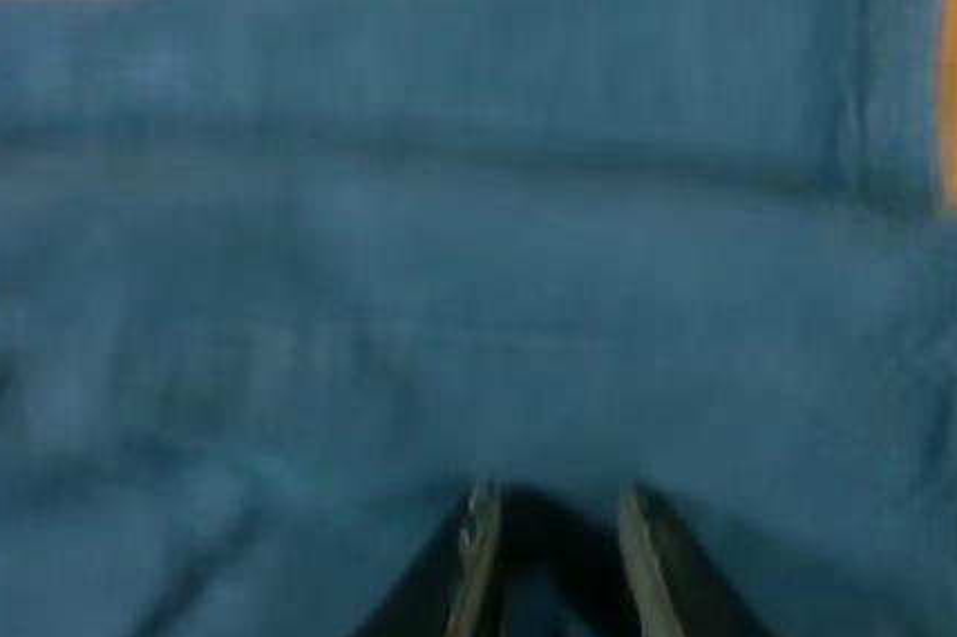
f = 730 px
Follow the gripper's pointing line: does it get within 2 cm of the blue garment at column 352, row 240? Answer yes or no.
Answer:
no
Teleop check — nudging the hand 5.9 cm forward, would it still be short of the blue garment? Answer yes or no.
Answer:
no
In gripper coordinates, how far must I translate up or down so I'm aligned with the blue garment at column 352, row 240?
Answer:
2.5 cm up
